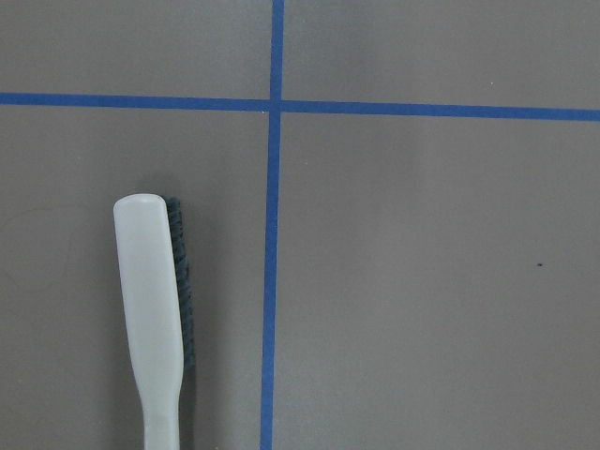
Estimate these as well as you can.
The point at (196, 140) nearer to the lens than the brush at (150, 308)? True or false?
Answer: false
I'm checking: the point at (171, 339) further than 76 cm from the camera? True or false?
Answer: false
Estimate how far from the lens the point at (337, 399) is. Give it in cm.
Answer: About 36.5 cm.
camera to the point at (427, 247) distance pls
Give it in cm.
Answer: I'd say 37.0 cm.
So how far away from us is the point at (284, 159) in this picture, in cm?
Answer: Somewhere near 36.9 cm.
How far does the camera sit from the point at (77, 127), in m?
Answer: Maybe 0.366 m.
